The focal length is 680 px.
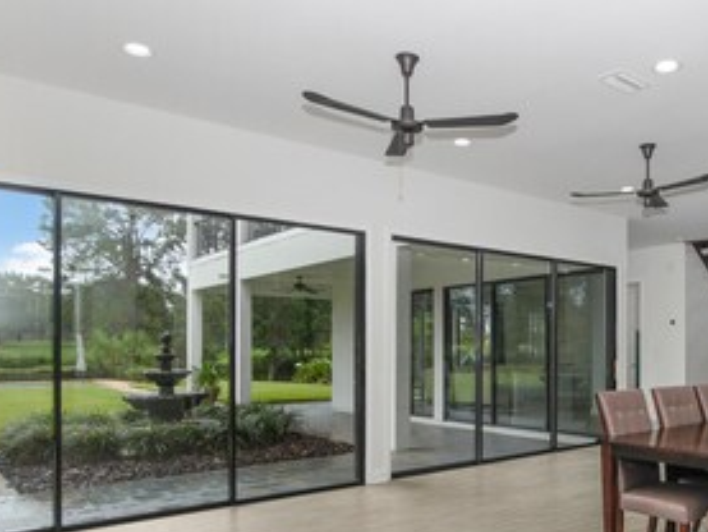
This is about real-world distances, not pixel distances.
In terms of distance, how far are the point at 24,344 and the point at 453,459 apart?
4182mm

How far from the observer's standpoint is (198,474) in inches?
232

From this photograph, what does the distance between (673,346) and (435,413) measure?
3652 millimetres

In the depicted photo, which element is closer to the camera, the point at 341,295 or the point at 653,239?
the point at 341,295

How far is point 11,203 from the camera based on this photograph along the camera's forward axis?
16.9ft

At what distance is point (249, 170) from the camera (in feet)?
19.5

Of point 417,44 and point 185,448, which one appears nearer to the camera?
point 417,44

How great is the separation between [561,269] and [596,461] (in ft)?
7.80

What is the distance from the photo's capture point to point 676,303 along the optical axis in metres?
9.45

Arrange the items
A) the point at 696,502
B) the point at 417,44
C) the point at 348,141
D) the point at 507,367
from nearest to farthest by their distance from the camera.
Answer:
the point at 696,502, the point at 417,44, the point at 348,141, the point at 507,367

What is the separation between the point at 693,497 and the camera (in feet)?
10.5

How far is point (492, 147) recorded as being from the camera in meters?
5.99

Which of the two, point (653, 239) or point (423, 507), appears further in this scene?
point (653, 239)

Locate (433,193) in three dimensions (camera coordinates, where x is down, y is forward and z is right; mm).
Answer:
(-690, 6970, 839)

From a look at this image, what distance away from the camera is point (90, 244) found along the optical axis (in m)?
5.32

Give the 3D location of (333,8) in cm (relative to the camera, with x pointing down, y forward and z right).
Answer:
(-128, 386, -5)

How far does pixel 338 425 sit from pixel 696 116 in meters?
4.19

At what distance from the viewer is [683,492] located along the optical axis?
10.9 ft

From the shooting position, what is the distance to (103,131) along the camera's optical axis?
543 centimetres

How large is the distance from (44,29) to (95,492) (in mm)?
3100

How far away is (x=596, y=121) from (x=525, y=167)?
1.38 metres

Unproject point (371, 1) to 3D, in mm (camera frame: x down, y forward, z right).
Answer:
(-1289, 3733, 139)

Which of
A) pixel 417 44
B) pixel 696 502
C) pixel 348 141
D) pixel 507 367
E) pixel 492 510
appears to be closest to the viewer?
pixel 696 502
